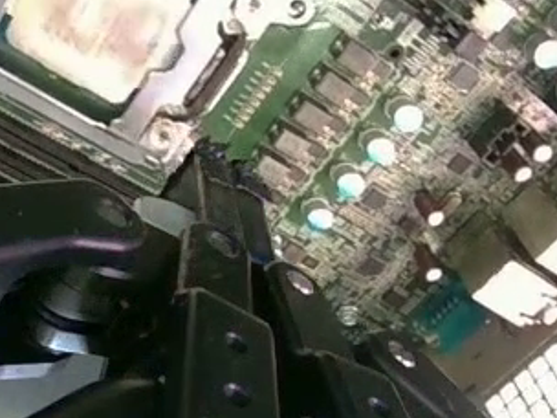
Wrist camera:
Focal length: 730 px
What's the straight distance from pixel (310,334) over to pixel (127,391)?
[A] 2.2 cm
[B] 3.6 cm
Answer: B
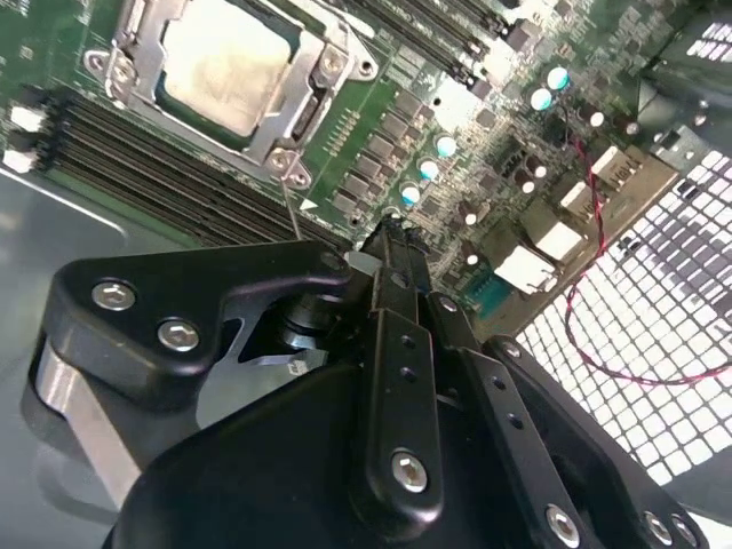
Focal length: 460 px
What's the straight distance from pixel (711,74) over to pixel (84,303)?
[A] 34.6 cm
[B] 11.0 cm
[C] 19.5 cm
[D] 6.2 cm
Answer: C
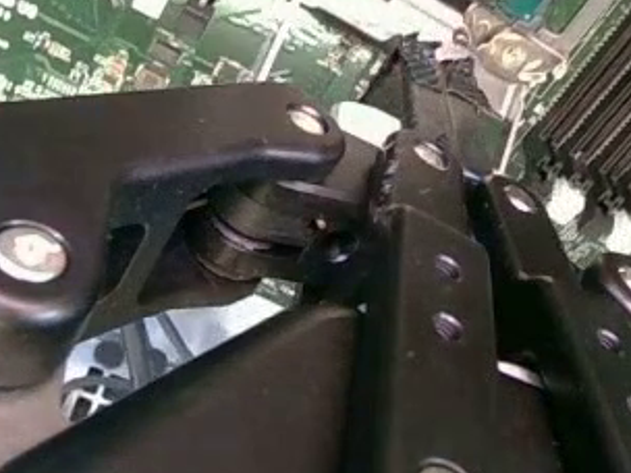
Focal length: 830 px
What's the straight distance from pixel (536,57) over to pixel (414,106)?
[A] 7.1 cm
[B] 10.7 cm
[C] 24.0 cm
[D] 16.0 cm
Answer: A
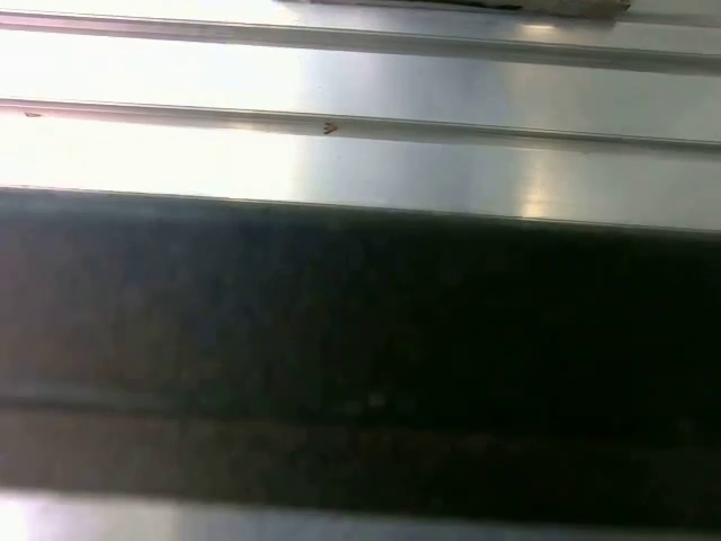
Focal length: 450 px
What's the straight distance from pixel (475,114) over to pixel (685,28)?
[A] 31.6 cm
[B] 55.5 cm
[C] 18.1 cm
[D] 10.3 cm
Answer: D
